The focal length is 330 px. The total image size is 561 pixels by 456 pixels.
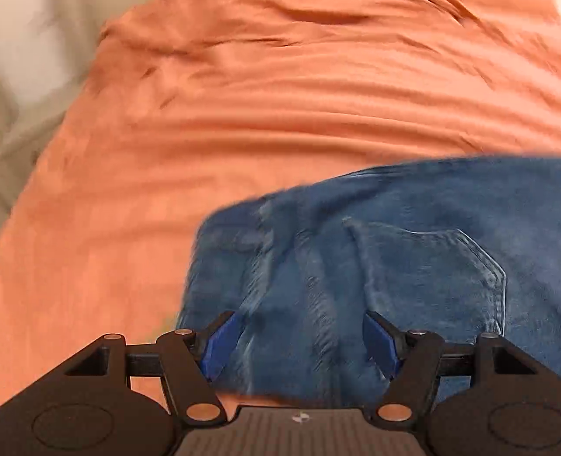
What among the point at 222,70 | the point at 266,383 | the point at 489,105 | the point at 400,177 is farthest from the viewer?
the point at 222,70

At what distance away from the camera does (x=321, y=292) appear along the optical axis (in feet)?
0.759

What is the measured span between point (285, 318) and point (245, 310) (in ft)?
0.099

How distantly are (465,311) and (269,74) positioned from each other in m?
0.472

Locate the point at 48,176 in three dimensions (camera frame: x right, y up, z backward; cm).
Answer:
(-39.7, 9.0, -45.0)

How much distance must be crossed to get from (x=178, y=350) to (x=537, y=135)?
505mm

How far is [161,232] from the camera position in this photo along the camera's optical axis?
1.066ft

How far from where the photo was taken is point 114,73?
716 millimetres

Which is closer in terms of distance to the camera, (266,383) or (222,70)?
(266,383)

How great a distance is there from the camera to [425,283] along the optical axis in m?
0.239

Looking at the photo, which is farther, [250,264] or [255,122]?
[255,122]

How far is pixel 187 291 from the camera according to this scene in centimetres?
25.1

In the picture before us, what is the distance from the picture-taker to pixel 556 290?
0.214 metres

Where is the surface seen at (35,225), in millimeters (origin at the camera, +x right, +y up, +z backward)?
(-363, 8, -384)

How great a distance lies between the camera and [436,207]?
29.0 centimetres

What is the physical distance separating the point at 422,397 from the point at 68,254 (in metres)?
0.385

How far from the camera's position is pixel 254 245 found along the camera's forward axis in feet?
0.872

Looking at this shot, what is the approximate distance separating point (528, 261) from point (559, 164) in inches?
7.52

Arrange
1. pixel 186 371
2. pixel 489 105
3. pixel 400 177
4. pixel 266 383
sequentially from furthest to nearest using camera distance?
pixel 489 105
pixel 400 177
pixel 266 383
pixel 186 371

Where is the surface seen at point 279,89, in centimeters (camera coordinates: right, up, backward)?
(-0.3, 21.4, -47.3)

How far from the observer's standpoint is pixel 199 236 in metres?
0.281

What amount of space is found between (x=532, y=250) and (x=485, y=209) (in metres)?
0.065

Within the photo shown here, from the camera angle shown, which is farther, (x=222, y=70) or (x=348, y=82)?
(x=222, y=70)
